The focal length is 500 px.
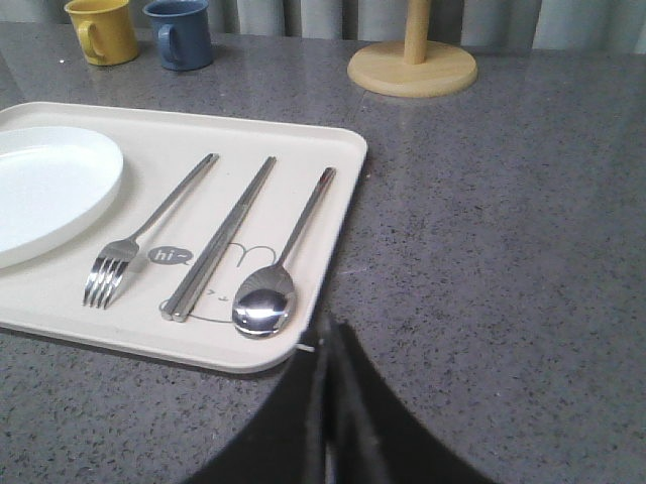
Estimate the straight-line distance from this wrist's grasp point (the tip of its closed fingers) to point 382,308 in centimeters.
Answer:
19.2

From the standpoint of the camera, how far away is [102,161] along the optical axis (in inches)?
16.70

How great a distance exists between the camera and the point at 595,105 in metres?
0.506

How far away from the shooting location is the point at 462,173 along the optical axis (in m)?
0.416

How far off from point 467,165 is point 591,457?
0.827 feet

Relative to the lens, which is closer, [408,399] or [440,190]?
[408,399]

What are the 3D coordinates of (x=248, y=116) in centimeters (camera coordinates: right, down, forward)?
(-7.3, -11.7, 51.0)

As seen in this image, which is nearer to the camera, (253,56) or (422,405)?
(422,405)

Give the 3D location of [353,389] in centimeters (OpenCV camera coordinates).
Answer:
(0.6, 2.7, 8.4)

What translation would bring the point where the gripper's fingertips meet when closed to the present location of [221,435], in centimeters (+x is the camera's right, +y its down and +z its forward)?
(-5.1, 6.8, 12.8)

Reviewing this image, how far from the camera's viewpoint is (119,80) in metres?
0.591

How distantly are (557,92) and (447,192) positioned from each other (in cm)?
23.2

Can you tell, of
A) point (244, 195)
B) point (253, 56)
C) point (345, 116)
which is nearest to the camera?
point (244, 195)

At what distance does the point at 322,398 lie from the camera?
84mm

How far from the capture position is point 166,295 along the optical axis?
31.7 centimetres

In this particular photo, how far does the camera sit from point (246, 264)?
1.108 feet

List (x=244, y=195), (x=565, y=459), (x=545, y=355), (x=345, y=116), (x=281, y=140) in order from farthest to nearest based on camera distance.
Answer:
(x=345, y=116)
(x=281, y=140)
(x=244, y=195)
(x=545, y=355)
(x=565, y=459)

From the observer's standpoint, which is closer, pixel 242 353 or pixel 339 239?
pixel 242 353

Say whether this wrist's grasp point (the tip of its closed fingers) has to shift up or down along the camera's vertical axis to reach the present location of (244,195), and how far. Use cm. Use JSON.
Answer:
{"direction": "up", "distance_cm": 6.0}

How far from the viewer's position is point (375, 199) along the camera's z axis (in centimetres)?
39.3

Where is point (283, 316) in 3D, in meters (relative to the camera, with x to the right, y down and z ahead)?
(-0.022, 0.051, 0.295)

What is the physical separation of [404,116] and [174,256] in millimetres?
276

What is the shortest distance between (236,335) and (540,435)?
0.167 m

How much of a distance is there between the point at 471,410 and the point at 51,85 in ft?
1.879

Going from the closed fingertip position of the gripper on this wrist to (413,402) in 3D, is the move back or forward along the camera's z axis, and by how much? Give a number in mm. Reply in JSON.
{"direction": "forward", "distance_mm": 138}

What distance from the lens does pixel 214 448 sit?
240 millimetres

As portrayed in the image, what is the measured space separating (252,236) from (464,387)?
17.7cm
